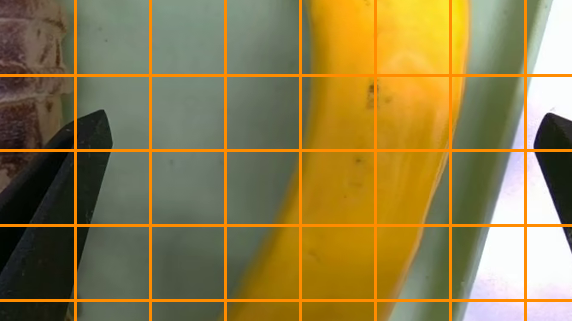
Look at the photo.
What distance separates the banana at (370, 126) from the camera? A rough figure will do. 4 inches
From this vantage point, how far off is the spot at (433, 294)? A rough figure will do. 6 inches
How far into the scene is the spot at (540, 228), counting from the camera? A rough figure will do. 6 inches
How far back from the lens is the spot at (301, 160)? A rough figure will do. 5 inches
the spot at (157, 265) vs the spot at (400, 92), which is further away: the spot at (157, 265)
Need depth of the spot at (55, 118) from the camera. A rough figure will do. 5 inches
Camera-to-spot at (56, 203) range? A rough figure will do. 4 inches
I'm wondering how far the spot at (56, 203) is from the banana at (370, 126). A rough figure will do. 2 inches
